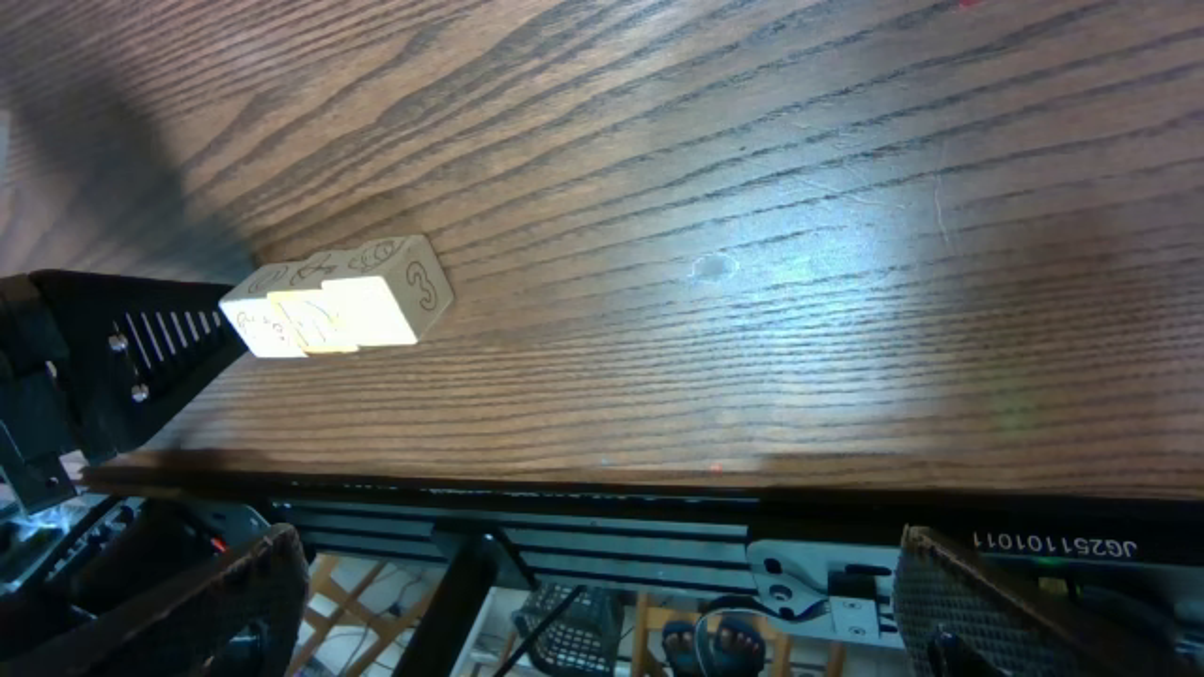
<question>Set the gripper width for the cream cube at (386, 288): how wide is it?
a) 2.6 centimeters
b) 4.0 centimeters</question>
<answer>b</answer>
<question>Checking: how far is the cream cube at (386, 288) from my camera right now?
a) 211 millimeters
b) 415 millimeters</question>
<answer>a</answer>
